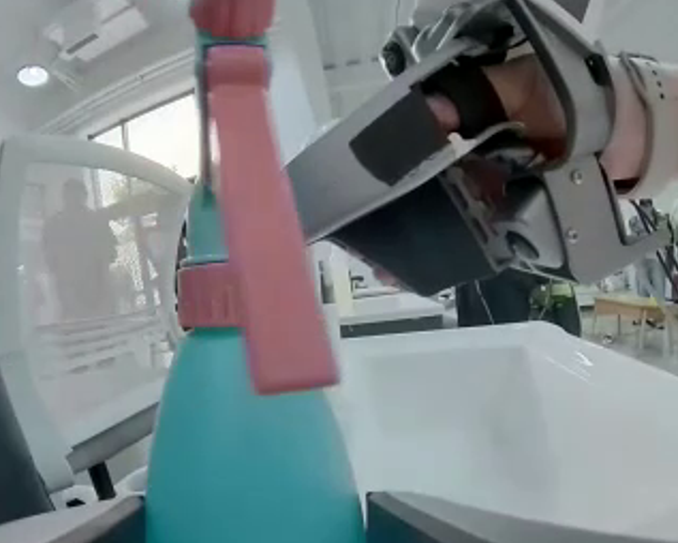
[request] i need the depth for pixel 463,135
[reply] About 11.3 centimeters
[request] In three-dimensional space, how far apart are pixel 129,242 and pixel 129,60?
[reply] About 595.5 centimeters
[request] From the camera, how far is pixel 398,537?
[reply] About 7.9 centimeters
[request] Which is nearer in depth, pixel 518,379 or pixel 103,90?
[reply] Pixel 518,379
